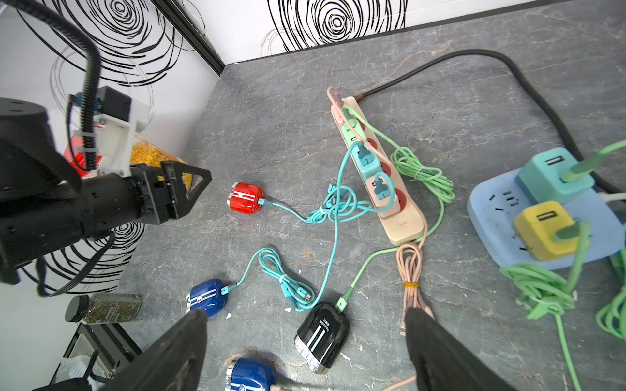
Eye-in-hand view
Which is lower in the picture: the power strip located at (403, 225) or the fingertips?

the fingertips

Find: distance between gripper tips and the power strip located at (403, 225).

22.1 centimetres

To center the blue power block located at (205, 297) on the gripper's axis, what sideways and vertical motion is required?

left 17.2 centimetres; down 22.5 centimetres

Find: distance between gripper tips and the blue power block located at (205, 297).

34.4 centimetres

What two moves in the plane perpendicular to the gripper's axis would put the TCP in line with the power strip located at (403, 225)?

right 12.2 centimetres; down 7.0 centimetres

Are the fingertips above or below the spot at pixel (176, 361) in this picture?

above

